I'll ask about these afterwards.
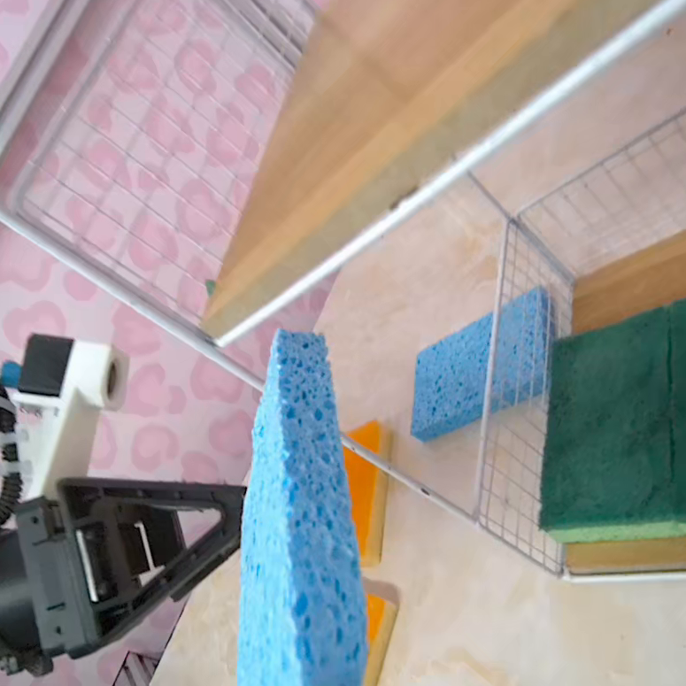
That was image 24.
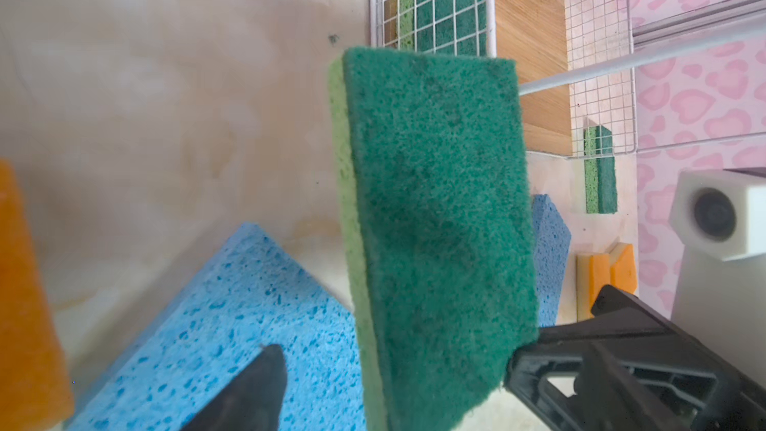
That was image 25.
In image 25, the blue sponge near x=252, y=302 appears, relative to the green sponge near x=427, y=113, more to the left.
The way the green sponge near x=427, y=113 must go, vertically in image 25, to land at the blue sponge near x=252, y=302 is down.
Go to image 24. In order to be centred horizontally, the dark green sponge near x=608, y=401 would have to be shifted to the left.
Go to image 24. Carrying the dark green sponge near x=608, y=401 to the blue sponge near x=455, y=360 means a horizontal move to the left in the frame.
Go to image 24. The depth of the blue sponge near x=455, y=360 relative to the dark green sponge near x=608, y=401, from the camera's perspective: farther.
